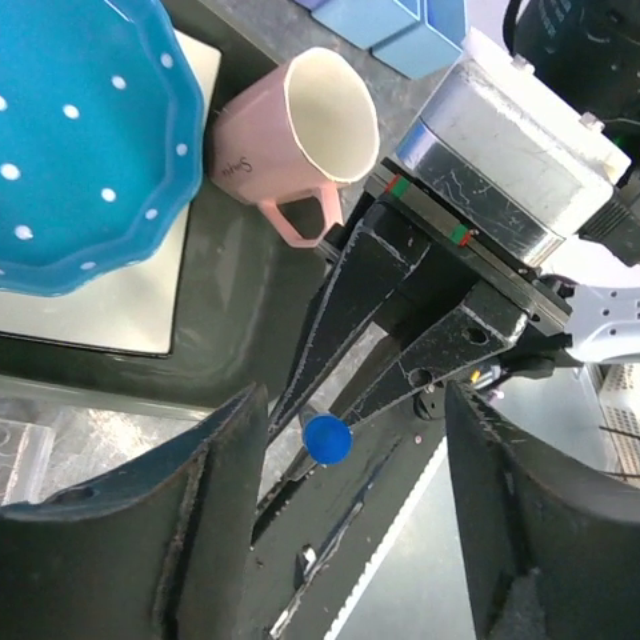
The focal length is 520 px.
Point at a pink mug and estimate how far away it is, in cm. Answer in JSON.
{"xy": [275, 132], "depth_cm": 30.8}
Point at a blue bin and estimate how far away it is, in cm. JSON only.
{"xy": [363, 23], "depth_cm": 47.7}
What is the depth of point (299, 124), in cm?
38.3
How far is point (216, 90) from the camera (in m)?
0.355
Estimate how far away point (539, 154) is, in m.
0.103
